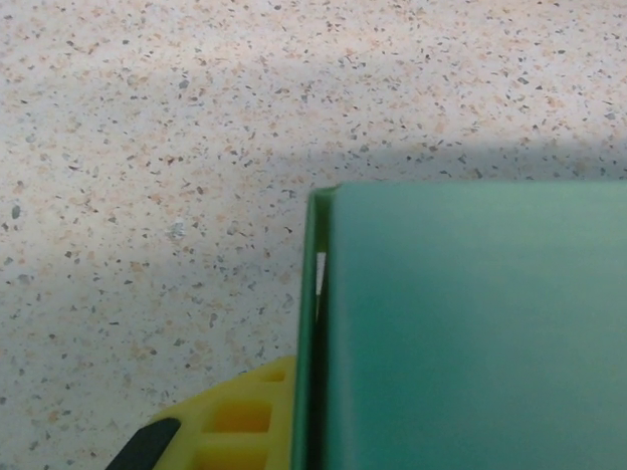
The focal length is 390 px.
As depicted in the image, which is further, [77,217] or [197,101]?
[197,101]

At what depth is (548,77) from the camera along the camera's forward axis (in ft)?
0.588

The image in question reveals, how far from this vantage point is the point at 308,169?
0.160m

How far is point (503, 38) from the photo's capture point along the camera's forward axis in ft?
0.614

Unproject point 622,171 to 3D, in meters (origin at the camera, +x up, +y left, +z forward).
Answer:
(0.027, -0.129, 0.162)

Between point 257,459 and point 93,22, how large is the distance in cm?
21.1

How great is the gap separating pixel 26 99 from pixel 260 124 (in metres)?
0.104

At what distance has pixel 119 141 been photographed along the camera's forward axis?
6.41 inches

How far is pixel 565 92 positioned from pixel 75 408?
0.764 ft

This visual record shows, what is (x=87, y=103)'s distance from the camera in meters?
0.169

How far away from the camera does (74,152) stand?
161 millimetres

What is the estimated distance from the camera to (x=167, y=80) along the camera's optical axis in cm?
17.4

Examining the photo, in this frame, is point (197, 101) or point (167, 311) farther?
point (197, 101)

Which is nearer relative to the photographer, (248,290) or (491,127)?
(248,290)

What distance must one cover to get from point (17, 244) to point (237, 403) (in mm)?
128

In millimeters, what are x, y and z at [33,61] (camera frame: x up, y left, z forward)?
(79, 128, 177)

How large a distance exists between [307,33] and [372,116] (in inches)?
2.19

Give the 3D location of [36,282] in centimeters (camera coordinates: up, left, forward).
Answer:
(-1.7, 10.1, 14.1)

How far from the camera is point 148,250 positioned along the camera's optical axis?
14.6 centimetres

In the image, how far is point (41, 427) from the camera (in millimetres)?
124

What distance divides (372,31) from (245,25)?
0.061 m
